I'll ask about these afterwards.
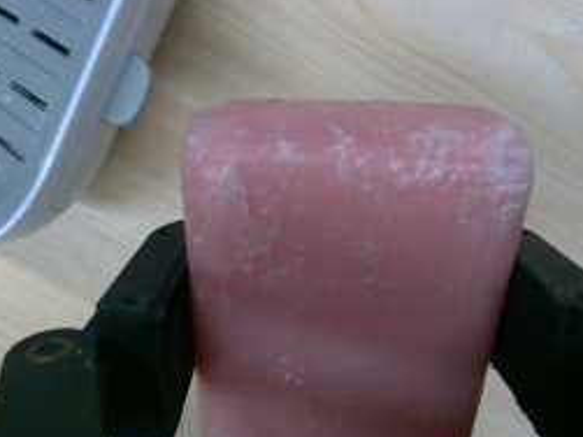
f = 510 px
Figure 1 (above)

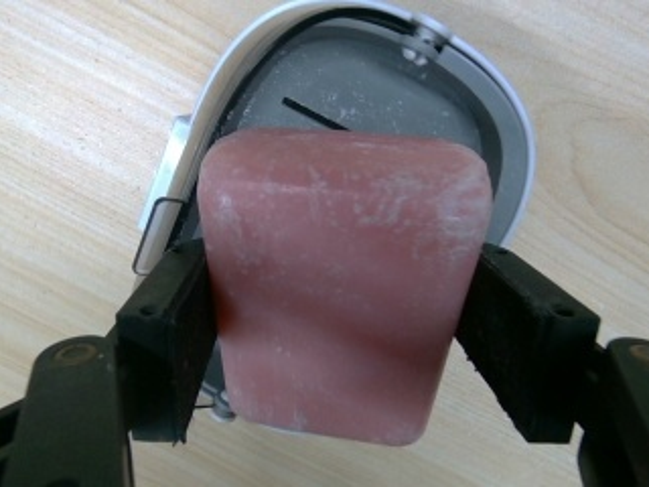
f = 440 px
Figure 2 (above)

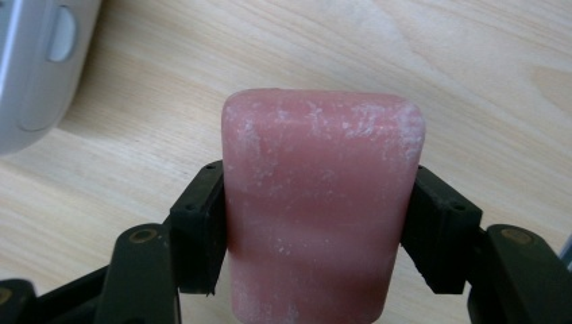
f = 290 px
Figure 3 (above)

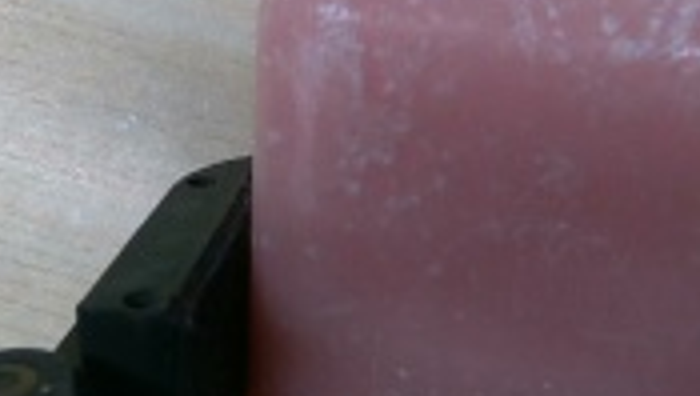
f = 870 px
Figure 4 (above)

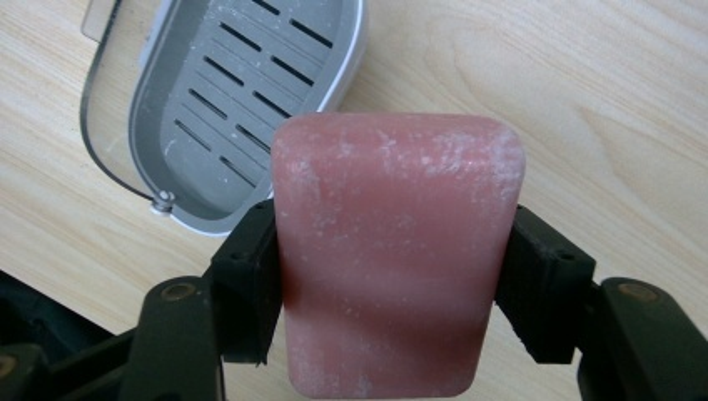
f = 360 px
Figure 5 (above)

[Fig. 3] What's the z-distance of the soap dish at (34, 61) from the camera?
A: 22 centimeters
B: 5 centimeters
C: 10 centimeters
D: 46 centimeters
C
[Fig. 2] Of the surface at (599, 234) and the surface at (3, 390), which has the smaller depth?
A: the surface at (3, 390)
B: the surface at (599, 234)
B
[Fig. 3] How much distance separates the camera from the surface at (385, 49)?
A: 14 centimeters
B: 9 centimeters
A
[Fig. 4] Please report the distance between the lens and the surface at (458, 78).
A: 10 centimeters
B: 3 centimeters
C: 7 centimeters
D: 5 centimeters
C
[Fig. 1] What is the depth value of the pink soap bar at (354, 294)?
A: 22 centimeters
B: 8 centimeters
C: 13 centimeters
B
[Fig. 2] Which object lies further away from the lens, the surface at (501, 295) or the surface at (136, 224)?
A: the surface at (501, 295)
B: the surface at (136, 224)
B
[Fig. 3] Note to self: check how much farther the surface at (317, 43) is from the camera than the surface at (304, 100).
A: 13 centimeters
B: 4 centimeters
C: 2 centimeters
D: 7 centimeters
D
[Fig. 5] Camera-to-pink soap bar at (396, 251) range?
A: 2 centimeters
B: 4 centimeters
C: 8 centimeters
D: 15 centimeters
C
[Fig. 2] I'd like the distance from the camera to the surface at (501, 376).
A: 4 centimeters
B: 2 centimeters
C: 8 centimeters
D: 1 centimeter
C
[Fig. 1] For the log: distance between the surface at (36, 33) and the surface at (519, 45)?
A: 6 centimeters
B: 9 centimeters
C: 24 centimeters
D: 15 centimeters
D
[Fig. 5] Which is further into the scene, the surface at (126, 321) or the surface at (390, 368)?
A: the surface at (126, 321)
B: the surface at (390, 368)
A
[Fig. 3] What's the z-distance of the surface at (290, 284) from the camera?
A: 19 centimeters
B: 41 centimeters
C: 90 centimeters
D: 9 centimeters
D
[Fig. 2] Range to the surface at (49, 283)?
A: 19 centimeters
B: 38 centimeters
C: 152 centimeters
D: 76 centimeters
A
